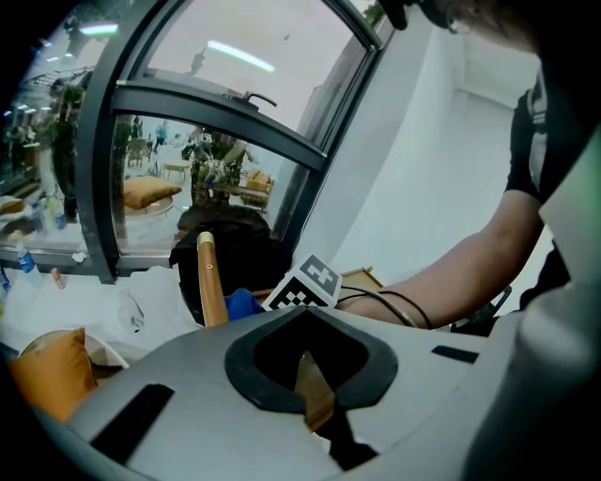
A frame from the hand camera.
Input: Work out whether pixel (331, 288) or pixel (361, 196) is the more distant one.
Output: pixel (361, 196)
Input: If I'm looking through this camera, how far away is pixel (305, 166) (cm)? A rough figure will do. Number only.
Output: 63
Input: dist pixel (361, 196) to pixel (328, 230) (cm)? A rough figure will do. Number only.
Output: 21
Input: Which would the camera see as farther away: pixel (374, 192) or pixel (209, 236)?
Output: pixel (374, 192)
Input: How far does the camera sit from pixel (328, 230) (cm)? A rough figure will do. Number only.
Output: 65
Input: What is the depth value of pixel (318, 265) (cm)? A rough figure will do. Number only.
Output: 18
